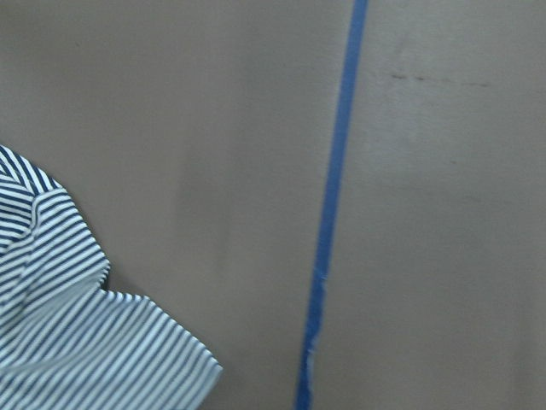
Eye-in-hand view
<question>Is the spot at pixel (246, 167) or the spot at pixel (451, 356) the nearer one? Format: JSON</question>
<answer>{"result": "spot at pixel (451, 356)"}</answer>
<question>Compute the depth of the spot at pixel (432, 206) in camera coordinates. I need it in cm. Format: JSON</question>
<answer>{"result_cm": 25.9}</answer>
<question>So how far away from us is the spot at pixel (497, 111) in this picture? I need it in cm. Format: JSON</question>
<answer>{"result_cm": 26.7}</answer>
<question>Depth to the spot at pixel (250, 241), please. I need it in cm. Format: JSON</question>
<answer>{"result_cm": 26.8}</answer>
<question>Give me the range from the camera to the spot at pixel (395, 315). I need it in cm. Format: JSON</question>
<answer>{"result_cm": 24.9}</answer>
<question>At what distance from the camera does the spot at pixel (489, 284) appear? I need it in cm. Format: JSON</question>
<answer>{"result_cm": 24.7}</answer>
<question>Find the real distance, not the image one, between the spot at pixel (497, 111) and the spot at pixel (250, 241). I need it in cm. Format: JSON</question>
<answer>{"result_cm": 19.0}</answer>
